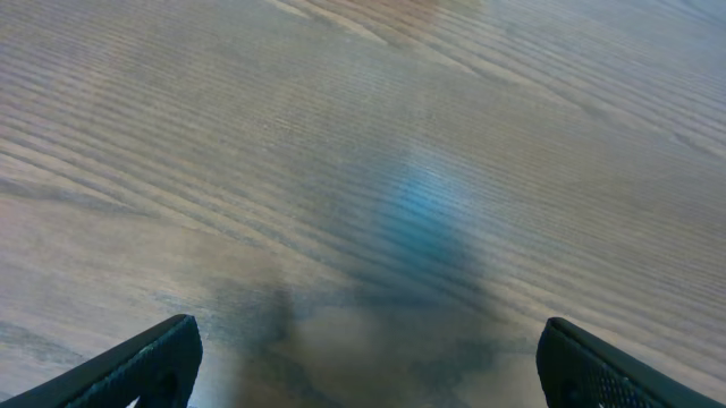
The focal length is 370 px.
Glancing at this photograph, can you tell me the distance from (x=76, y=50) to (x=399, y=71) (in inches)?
8.11

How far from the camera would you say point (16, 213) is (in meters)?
0.17

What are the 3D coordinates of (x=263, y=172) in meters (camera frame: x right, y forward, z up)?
(-0.057, 0.207, 0.018)

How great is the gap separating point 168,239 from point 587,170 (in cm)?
26.4

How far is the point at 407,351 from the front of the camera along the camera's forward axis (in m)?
0.18

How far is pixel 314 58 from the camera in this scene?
0.26m

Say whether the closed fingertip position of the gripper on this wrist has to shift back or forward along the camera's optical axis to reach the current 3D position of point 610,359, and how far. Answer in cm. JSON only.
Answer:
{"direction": "back", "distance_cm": 2.5}

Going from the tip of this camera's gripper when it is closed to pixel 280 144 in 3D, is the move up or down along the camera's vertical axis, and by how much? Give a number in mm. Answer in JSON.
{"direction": "up", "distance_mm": 69}

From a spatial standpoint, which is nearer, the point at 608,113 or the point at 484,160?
the point at 484,160

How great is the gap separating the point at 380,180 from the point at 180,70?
0.14 metres

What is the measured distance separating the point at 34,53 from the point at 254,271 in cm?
19.1

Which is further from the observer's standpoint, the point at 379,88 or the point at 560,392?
the point at 379,88

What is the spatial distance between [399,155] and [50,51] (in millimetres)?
220

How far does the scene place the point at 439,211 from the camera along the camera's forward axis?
0.22m

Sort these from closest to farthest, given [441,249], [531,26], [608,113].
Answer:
[441,249], [608,113], [531,26]

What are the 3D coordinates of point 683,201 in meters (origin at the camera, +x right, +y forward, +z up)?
(0.223, 0.256, 0.002)

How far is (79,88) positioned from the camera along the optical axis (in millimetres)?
211

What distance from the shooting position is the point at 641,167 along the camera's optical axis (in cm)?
26.5

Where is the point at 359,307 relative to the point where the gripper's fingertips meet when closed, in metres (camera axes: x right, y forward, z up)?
(-0.002, 0.086, -0.017)

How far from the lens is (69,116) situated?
0.20 metres

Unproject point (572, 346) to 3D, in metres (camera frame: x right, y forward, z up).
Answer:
(0.045, 0.079, -0.031)

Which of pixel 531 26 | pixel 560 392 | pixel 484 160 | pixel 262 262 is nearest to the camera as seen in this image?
pixel 560 392

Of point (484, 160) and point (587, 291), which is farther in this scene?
point (484, 160)

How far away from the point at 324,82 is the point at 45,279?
18.4 centimetres

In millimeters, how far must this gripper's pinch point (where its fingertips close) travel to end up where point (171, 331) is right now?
46

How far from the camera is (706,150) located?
0.941ft

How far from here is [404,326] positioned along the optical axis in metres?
0.18
